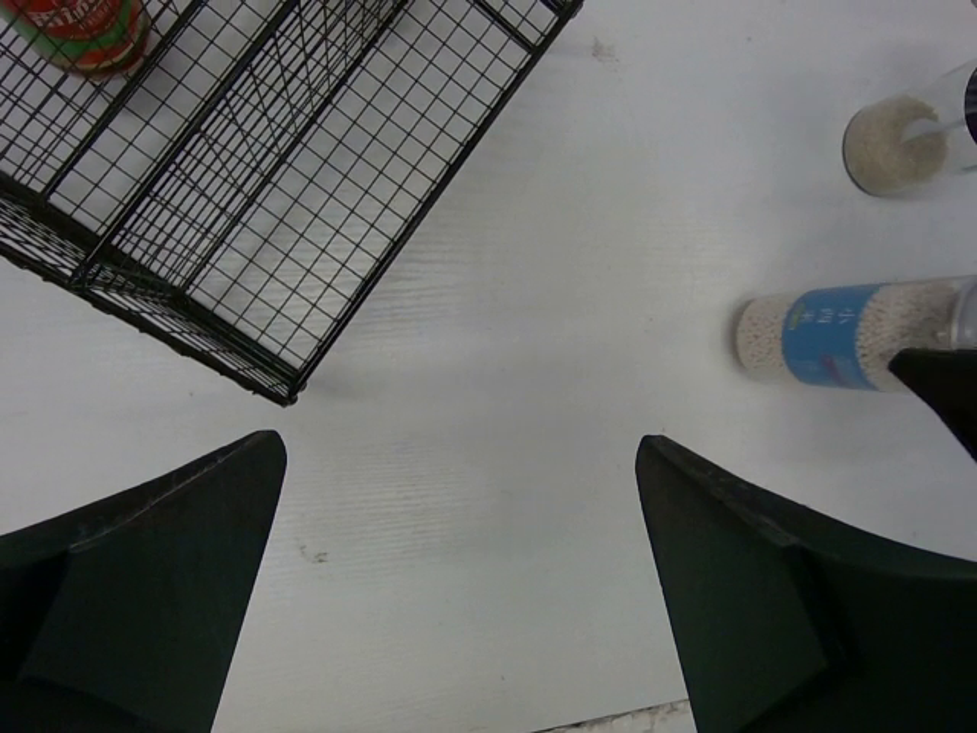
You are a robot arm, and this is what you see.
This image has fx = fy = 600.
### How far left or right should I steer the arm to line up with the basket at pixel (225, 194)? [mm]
Left 135 mm

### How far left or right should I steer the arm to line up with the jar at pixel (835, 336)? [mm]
Right 196 mm

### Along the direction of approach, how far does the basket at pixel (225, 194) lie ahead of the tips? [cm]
~19.7 cm

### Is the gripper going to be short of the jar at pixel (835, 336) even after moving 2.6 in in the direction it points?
Yes

